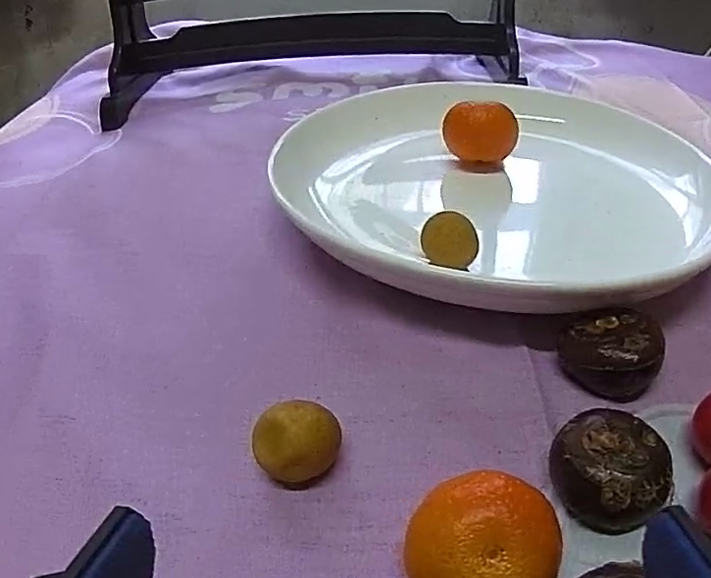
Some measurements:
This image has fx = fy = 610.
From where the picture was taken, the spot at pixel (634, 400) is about 8.3 inches away.
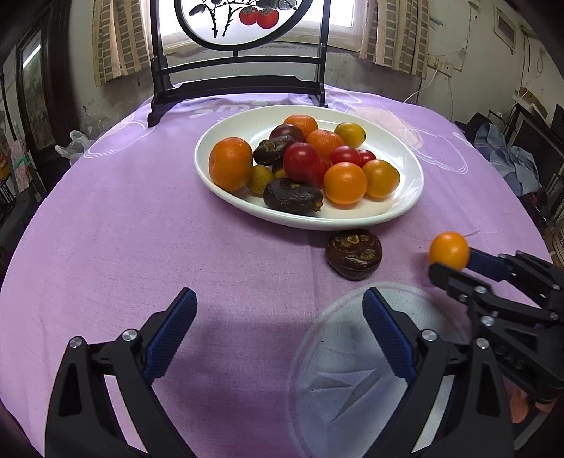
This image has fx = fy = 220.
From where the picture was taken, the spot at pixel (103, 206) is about 7.5 inches away.
